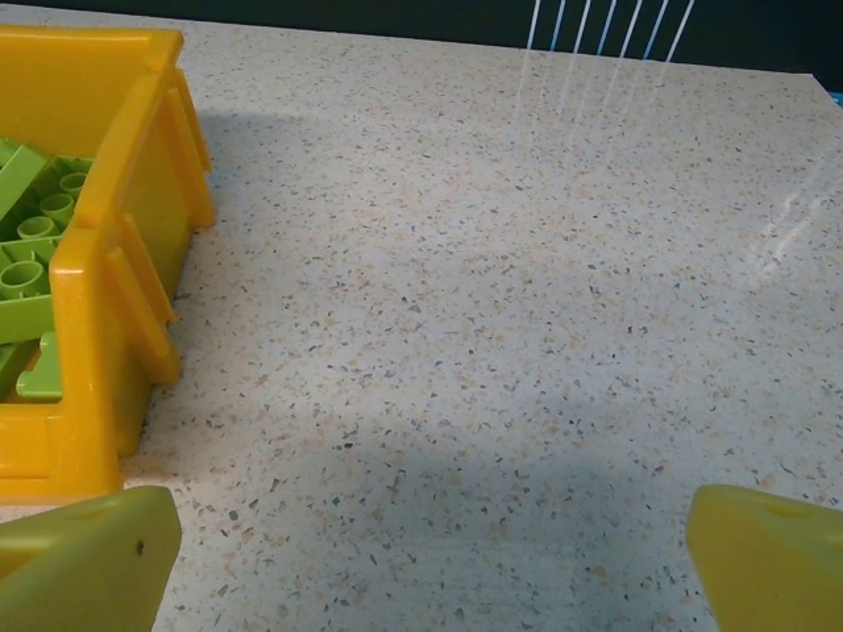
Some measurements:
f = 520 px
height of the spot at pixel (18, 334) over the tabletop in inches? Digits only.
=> 1.0
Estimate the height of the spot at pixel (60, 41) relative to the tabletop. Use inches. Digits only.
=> 3.0
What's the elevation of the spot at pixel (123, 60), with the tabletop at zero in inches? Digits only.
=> 2.8
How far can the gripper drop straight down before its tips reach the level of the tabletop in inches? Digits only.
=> 3.1
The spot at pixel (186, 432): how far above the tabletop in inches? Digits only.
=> 0.0
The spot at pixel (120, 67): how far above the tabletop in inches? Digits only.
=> 2.7
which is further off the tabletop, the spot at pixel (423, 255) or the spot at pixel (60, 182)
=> spot at pixel (60, 182)
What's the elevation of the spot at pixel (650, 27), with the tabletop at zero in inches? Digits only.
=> 0.9
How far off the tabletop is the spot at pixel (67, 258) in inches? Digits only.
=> 3.0
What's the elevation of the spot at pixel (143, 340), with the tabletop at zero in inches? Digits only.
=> 1.4
